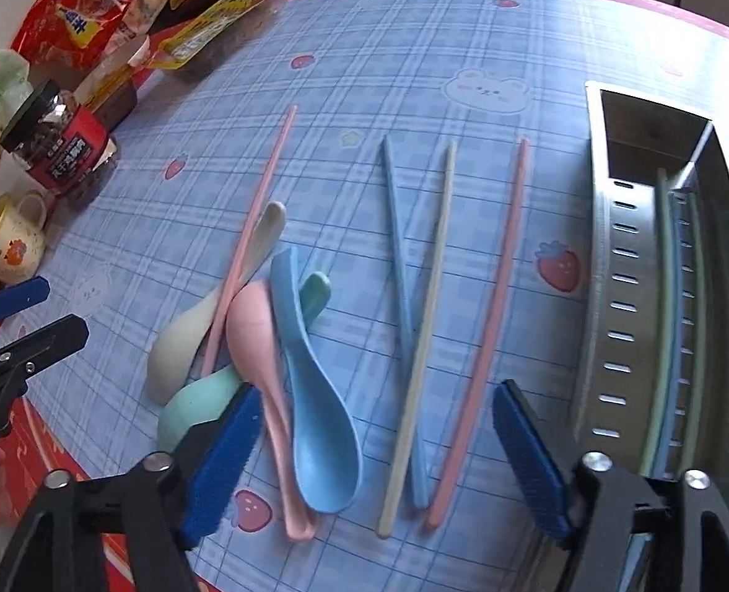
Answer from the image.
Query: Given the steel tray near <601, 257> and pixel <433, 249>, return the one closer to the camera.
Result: steel tray near <601, 257>
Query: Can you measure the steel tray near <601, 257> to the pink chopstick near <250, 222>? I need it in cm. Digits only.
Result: 19.6
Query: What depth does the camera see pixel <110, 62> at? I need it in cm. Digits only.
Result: 50.6
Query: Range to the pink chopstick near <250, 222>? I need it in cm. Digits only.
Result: 22.9
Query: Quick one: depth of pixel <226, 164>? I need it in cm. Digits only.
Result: 28.5
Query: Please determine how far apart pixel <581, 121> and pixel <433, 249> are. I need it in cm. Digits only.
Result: 14.6
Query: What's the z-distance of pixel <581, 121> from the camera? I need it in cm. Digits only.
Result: 21.1
